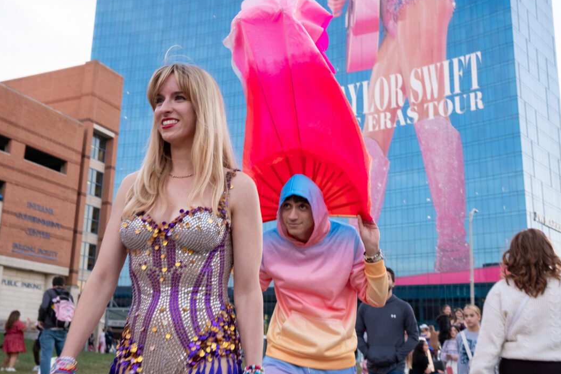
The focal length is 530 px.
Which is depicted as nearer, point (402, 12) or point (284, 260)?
point (284, 260)

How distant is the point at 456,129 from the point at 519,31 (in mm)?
13307

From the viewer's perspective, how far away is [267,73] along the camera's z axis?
3905 millimetres

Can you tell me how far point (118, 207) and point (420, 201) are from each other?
63202 mm

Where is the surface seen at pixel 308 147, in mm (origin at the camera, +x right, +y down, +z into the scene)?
(204, -290, 3930)

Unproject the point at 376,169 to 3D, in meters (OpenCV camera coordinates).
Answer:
(11.15, -1.98, 62.07)

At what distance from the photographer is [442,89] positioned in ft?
196

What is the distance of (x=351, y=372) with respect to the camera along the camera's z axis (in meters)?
3.54

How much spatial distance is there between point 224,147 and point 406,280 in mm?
63274

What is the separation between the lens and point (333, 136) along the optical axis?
386 cm

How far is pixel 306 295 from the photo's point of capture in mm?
3650

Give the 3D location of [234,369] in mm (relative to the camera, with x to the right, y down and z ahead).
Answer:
(-164, 652, 1891)

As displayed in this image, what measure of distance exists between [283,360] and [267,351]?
181mm

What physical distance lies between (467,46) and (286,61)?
6459 centimetres

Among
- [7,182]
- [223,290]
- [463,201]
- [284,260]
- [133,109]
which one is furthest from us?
[133,109]

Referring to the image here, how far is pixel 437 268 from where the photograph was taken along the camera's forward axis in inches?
2384

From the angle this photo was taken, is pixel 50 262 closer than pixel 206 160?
No

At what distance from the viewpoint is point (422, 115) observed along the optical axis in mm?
61044

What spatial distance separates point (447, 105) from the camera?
60208 mm

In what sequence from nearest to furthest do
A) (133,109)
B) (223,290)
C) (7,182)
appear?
(223,290), (7,182), (133,109)

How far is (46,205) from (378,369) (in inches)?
1438

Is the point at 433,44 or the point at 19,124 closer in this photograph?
the point at 19,124

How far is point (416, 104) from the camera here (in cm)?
6119
